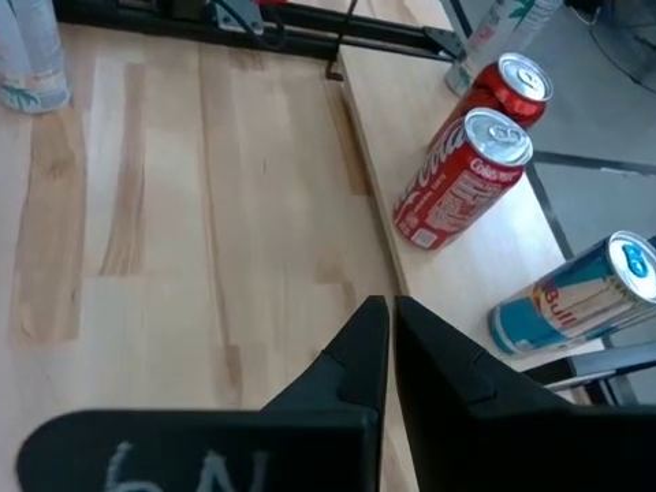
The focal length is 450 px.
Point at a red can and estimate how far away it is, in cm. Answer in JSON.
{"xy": [481, 152], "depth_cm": 30.5}
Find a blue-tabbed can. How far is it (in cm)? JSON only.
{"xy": [611, 284], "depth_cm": 28.0}
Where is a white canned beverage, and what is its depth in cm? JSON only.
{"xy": [12, 25], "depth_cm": 30.8}
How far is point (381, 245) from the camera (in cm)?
44.6
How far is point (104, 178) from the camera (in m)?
0.377
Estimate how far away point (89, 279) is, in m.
0.334
